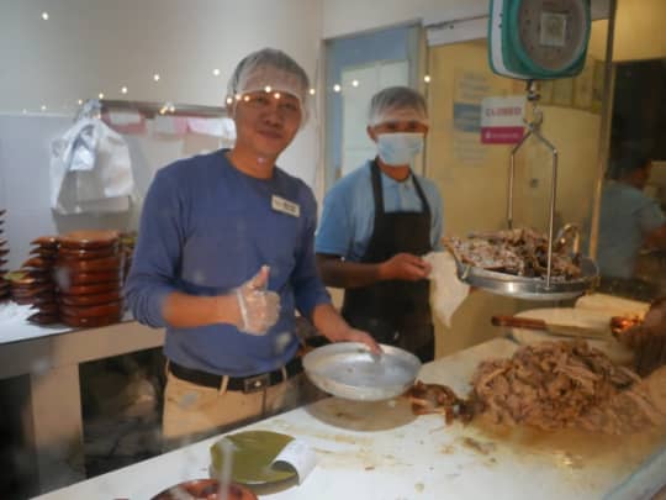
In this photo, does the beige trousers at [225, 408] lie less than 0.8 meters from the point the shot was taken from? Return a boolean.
False
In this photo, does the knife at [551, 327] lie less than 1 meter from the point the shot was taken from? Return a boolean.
False
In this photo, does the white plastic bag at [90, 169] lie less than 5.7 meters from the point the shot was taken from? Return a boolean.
True
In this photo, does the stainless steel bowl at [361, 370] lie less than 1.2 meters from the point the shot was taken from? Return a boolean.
False
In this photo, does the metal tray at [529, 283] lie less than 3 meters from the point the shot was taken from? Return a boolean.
True
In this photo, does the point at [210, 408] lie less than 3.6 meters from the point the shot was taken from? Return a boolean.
True
